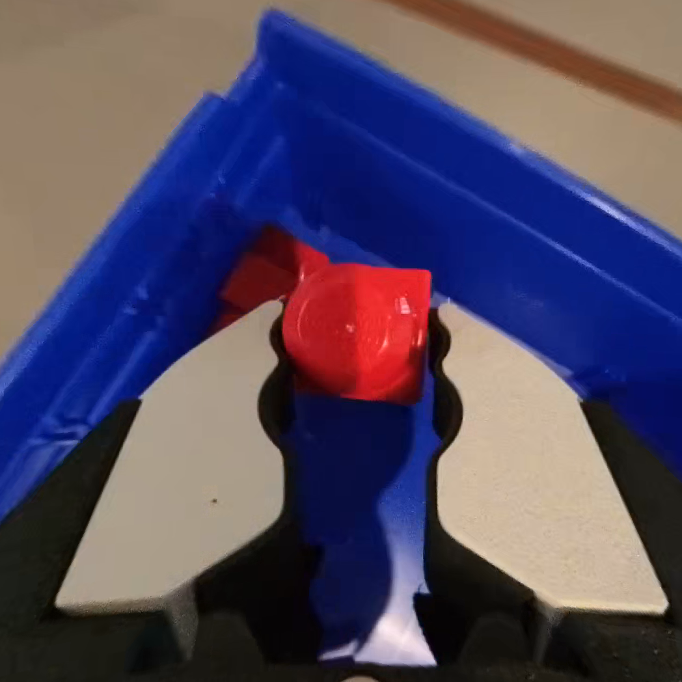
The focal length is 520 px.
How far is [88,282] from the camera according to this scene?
143mm

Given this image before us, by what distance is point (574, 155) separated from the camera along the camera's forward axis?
282 millimetres

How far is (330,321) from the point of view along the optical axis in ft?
0.341

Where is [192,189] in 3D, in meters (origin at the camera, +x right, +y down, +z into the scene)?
(-0.046, -0.047, 0.167)

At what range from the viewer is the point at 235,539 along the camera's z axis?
68 millimetres

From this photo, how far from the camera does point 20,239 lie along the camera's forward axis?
248 millimetres

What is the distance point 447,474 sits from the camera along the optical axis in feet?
0.253

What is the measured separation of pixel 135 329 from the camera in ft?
0.587

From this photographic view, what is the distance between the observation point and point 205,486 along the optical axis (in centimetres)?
7.6

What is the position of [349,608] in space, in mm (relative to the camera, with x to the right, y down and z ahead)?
(4, 116, 225)

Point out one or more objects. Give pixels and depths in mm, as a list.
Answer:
- blue bin (513, 212): 181 mm
